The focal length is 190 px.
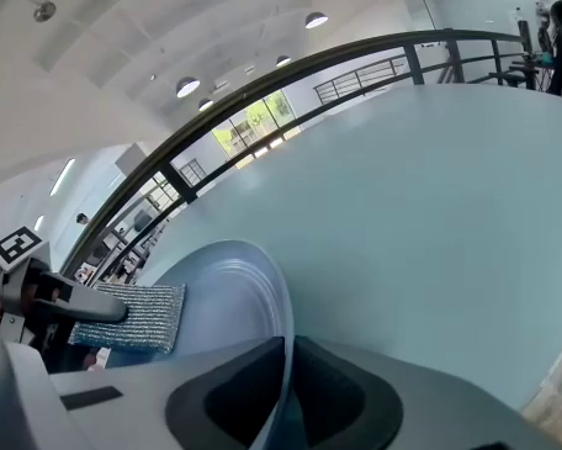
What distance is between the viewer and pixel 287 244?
8.11 inches

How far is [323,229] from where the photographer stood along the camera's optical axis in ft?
0.64

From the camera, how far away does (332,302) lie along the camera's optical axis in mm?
126

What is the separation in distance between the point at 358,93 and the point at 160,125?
20.866 ft

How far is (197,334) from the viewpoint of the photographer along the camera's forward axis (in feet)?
0.50

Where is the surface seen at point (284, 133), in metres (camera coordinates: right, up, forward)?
(0.012, 0.422, 0.825)

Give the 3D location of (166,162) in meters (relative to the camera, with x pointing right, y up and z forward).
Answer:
(-0.494, 0.281, 0.734)

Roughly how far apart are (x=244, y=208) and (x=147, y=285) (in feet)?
0.88

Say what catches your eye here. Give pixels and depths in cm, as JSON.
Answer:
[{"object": "scrubber", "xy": [132, 317], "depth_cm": 16.4}]

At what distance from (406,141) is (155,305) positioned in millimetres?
427

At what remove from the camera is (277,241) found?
22.0 cm

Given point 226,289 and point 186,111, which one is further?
point 186,111

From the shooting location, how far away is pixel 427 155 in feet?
0.67

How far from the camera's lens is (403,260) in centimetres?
12.1

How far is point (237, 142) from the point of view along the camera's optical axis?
600.6 cm

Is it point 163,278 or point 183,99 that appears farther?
point 183,99

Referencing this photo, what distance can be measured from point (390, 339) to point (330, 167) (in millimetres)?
280

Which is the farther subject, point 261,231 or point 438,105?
point 438,105
